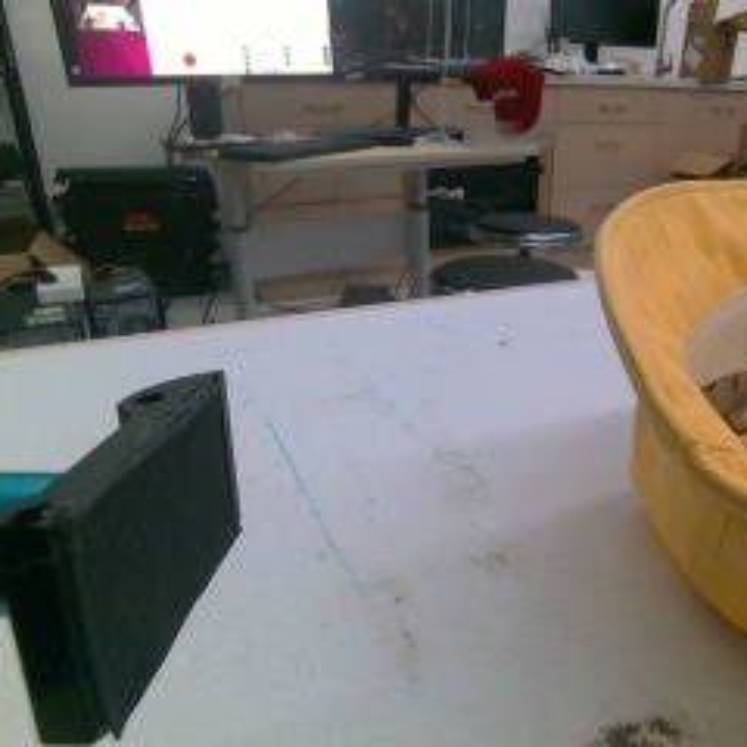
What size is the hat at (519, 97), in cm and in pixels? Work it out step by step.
True span ~ 18.5 cm
Opposite edges: (490, 60), (537, 119)
Span in pixels = sqrt((537 - 490)**2 + (119 - 60)**2) = 75 px
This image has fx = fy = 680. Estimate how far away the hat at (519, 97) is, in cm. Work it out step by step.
Distance from the camera = focal length * true span / span in pixels = 680 * 18.5 / 75 = 167.7 cm
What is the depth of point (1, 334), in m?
1.34
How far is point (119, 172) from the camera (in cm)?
234.6
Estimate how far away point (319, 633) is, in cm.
18.3
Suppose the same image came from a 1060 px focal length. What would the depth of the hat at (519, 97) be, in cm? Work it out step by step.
Distance from the camera = focal length * true span / span in pixels = 1060 * 18.5 / 75 = 261.5 cm
